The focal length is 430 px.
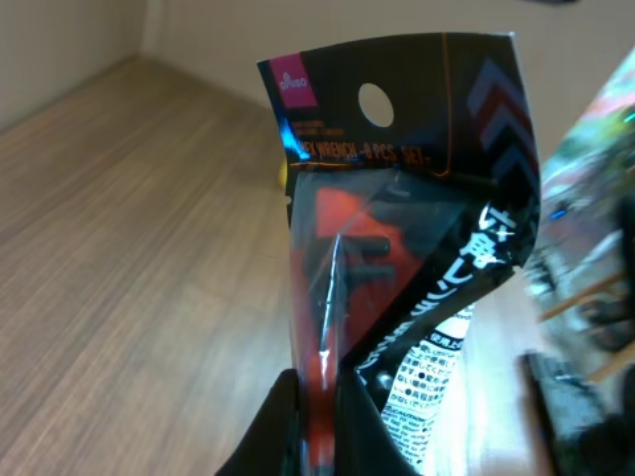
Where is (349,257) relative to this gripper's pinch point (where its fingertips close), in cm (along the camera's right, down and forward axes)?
(0.9, -2.9, 1.6)

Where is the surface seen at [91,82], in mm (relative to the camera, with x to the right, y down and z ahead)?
(-346, -239, 657)

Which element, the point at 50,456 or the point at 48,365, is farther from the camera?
the point at 48,365

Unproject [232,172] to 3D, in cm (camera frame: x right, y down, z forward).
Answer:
(-12.4, -9.5, 62.5)

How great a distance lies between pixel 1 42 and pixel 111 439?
459mm

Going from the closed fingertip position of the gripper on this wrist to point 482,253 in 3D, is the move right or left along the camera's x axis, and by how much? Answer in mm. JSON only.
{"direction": "right", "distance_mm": 40}

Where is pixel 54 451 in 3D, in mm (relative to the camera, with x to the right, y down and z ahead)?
(-193, 157, 313)

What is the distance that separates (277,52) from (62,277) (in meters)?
0.532

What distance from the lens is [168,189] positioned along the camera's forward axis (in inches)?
21.71

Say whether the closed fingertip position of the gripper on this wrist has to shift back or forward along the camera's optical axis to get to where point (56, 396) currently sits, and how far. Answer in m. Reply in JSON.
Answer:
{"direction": "forward", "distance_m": 0.243}

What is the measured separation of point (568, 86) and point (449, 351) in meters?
0.759

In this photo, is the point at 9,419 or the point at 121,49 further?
the point at 121,49

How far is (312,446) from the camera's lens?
83mm

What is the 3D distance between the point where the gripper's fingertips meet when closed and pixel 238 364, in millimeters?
341

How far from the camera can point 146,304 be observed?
0.425 meters

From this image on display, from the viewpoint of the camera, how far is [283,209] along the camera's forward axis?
1.994ft

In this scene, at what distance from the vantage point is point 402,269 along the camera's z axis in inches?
4.16

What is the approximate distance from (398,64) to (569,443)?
1.674 feet

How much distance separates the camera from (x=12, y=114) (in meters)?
0.545

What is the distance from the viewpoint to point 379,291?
4.16 inches

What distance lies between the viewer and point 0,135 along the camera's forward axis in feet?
1.674

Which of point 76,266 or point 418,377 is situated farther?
point 76,266

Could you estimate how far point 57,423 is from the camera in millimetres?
326

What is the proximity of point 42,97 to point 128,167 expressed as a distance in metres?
0.171

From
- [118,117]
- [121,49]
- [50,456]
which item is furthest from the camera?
[121,49]

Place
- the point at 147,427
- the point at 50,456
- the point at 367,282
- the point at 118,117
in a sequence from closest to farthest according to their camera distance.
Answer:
the point at 367,282 < the point at 50,456 < the point at 147,427 < the point at 118,117

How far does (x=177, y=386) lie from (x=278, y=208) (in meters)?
0.294
